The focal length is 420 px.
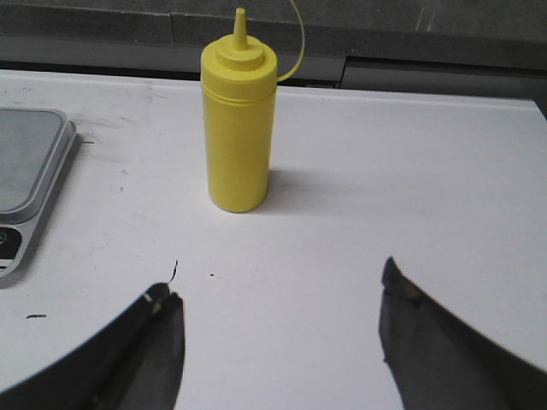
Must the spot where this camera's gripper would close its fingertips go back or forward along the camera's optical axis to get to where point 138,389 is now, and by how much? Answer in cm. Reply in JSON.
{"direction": "back", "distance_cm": 3.2}

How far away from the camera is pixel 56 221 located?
1.372 ft

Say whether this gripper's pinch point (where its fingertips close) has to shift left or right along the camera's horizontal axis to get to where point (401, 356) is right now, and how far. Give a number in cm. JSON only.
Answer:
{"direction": "right", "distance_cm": 2.7}

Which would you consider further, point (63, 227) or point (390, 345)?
point (63, 227)

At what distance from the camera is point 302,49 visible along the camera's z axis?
518 millimetres

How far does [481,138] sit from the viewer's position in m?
0.547

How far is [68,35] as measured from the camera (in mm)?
523

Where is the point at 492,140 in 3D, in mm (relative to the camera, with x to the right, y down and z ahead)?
(286, -70, 547)

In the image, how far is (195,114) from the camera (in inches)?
21.16

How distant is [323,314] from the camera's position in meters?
0.374

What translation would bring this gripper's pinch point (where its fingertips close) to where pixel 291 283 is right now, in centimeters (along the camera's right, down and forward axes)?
(1.7, 5.0, 27.6)

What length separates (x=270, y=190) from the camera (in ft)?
1.526

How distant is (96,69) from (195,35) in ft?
0.509

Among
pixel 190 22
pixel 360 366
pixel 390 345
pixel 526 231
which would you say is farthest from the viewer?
pixel 190 22

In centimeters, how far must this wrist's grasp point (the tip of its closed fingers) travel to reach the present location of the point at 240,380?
24.7

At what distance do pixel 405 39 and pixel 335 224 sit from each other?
0.261 m

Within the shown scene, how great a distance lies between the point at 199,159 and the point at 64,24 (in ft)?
0.769

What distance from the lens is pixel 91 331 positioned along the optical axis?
35.1 cm

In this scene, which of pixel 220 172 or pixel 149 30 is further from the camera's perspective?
pixel 149 30

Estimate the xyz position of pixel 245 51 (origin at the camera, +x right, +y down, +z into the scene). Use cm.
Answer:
(-1.9, -10.9, 32.2)

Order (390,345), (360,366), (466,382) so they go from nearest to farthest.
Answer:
1. (466,382)
2. (390,345)
3. (360,366)

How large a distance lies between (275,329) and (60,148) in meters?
0.288

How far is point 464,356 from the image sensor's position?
0.242 feet

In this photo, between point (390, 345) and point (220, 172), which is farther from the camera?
point (220, 172)

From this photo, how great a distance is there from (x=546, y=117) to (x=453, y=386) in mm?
687

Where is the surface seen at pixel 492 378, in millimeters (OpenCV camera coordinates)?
(35, 29, 67)

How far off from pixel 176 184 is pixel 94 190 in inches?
3.32
